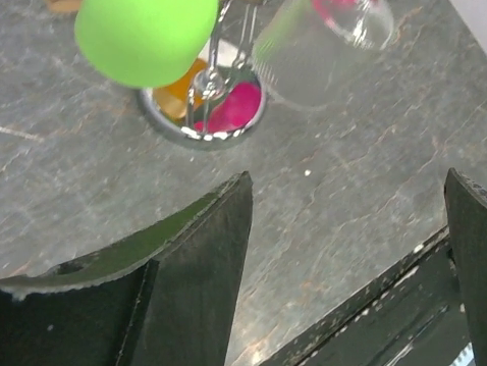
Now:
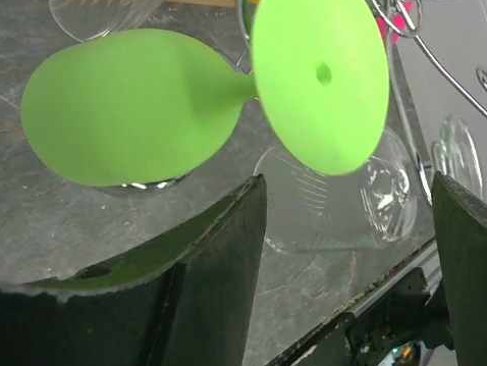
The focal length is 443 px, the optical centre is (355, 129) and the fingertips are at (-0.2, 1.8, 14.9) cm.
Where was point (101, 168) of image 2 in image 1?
[129, 50]
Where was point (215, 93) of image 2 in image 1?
out of view
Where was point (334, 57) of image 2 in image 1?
out of view
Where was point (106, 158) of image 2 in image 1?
[131, 40]
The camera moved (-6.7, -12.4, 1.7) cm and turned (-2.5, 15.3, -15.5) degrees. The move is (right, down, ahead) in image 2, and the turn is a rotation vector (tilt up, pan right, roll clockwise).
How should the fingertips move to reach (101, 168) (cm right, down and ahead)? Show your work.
In image 1: (129, 50)
Lens distortion: small
Corrected for the turn = (129, 50) rotated by (2.5, -15.3, 15.5) degrees = (-10, -76)
Disparity in y = -76 - 168 = -244 px
Pixels from centre = -76 - 129 = -205 px
Depth = (focal length * move down - pixels from centre * move ahead) / disparity = (443 * (-12.4) - (-205) * 1.7) / (-244) = (-5493.2 - (-348.5)) / (-244) = -5144.7 / (-244) = 21.1 cm
Right of the camera = (x - centre x) * depth / focal length = (101 - 355) * 21.1 / 443 = -12.1 cm
Down from the camera = (y - centre y) * depth / focal length = (168 - 129) * 21.1 / 443 = 1.9 cm
Offset = (right, down, depth) - fingertips = (-12.1, 1.9, 21.1) - (-0.2, 1.8, 14.9) = (-11.9, 0.1, 6.2) cm
If I closed now, would that point be between the fingertips? no
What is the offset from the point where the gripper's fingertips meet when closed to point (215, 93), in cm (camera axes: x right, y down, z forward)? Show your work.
In image 1: out of view, so can't triangulate
Estimated depth ≈ 19.8 cm
Right of the camera = (x - centre x) * depth / focal length = (215 - 355) * 19.8 / 443 = -6.3 cm
Down from the camera = (y - centre y) * depth / focal length = (93 - 129) * 19.8 / 443 = -1.6 cm
Offset = (right, down, depth) - fingertips = (-6.3, -1.6, 19.8) - (-0.2, 1.8, 14.9) = (-6.1, -3.4, 4.9) cm
If I closed now, would that point be between the fingertips? no
